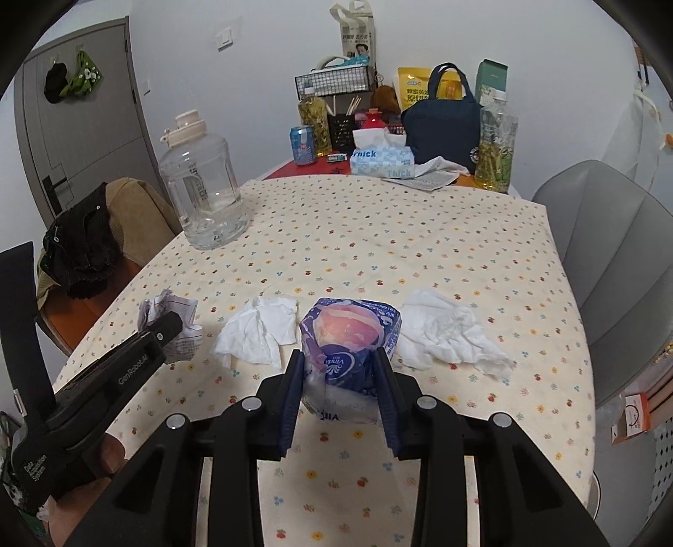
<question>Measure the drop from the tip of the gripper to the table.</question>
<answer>8.5 centimeters</answer>
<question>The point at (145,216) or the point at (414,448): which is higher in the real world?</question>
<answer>the point at (414,448)</answer>
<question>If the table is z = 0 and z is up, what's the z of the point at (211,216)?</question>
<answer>5.1 centimeters</answer>
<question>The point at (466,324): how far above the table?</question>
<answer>4.6 centimeters</answer>
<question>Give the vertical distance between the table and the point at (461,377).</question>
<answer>0.0 centimeters</answer>
